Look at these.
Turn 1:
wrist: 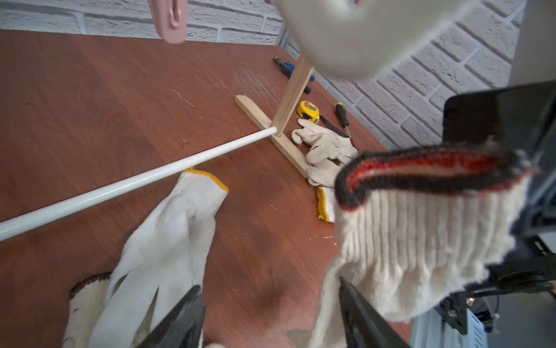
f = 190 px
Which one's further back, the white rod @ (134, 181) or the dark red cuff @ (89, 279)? The white rod.
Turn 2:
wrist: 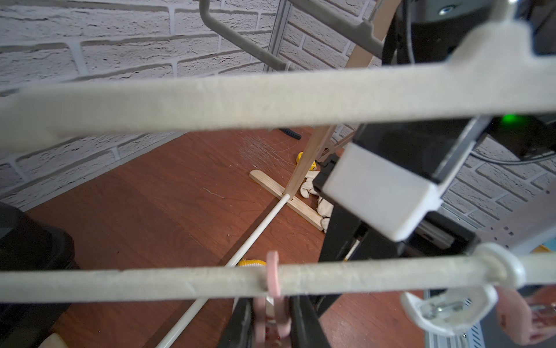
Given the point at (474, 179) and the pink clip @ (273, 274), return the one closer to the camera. The pink clip @ (273, 274).
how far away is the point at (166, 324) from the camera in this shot 285 mm.
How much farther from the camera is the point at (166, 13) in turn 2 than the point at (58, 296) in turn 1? 213 mm.
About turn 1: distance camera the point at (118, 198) 227 mm.
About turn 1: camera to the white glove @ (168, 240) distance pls 201 mm.
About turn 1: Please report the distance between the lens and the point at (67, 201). 187 mm.
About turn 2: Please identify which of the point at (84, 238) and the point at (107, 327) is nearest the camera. The point at (107, 327).
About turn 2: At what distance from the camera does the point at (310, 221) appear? 472 mm.
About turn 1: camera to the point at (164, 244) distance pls 198 mm.
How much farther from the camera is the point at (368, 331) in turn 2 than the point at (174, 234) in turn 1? 161 mm.
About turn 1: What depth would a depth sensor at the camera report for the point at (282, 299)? 241 mm.
